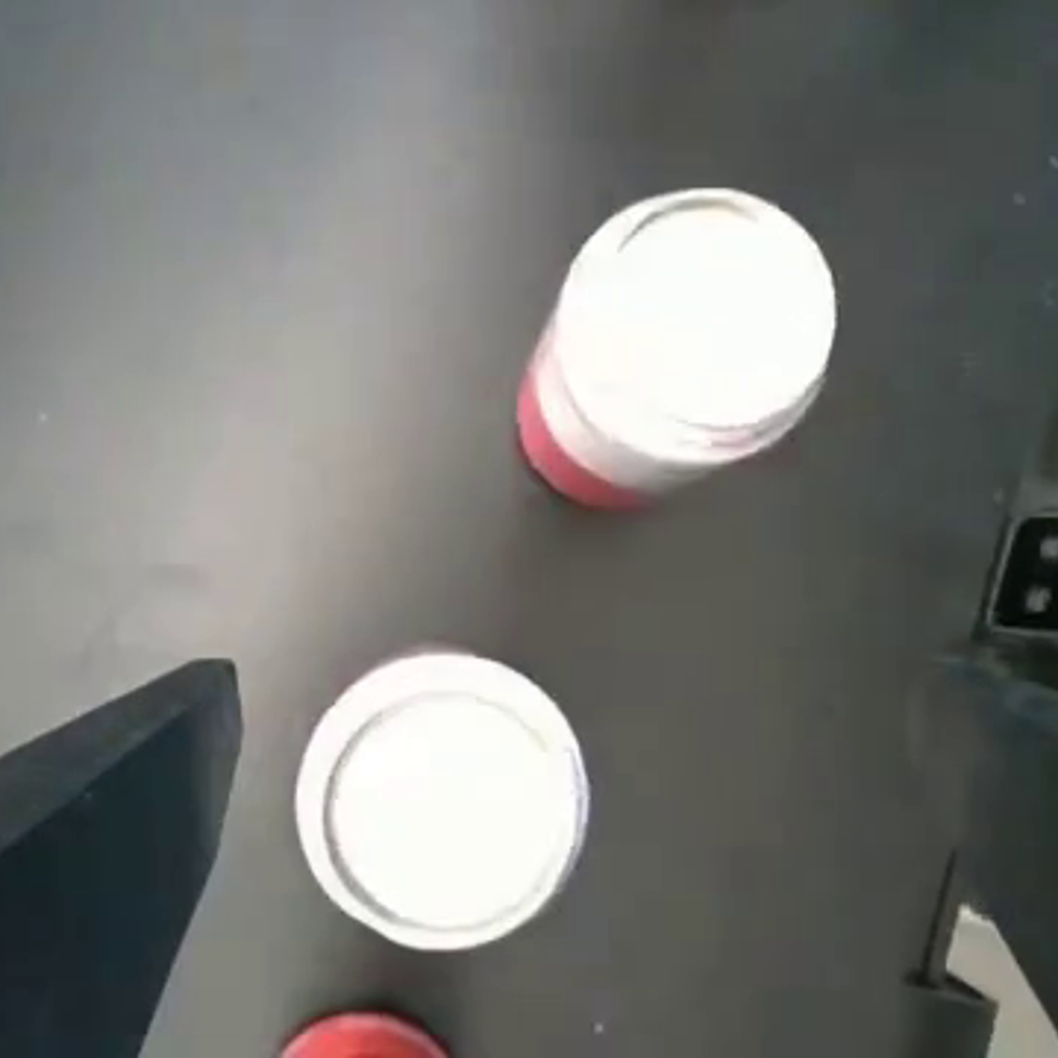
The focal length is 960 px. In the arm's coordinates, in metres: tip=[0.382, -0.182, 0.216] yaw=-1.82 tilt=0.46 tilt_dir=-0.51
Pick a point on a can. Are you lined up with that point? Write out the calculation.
Can: pixel (689, 336)
Where the gripper would land: (477, 673)
Offset right in the image ≈ 0.048 m
Offset up in the image ≈ 0.075 m
Image right, in the arm's axes = (cos(yaw), sin(yaw)) = (cos(-1.82), sin(-1.82)) = (-0.247, -0.969)
Image up, in the arm's axes = (-sin(yaw), cos(yaw)) = (0.969, -0.247)
Move = offset right × image right + offset up × image up = 0.048 × (-0.247, -0.969) + 0.075 × (0.969, -0.247) = (0.061, -0.065) m
New position = tip + move = (0.382, -0.182) + (0.061, -0.065) = (0.443, -0.247) m
Length of the move = √(0.061² + (-0.065)²) = 0.089 m
Lined up (within 0.02 m)? 0.089 ≥ 0.02, so no
